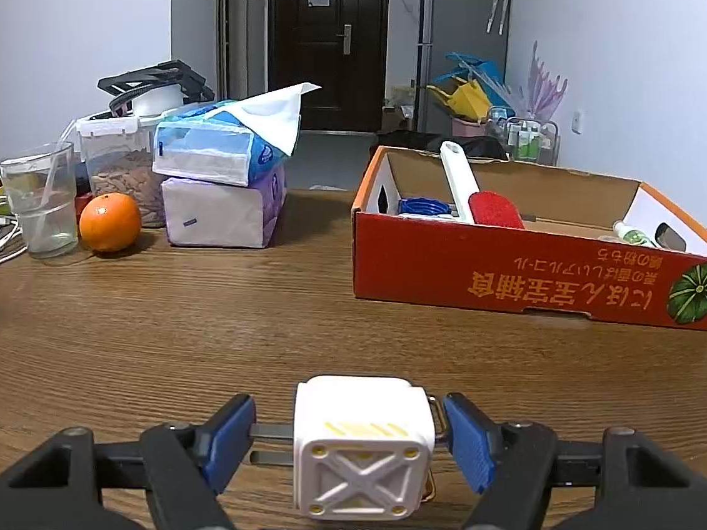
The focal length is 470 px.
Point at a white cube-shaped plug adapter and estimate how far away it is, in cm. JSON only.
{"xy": [364, 434], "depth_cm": 12.4}
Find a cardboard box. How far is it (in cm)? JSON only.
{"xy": [556, 264], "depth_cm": 31.7}
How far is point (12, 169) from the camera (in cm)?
35.9
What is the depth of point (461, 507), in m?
0.197
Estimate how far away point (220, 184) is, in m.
0.402
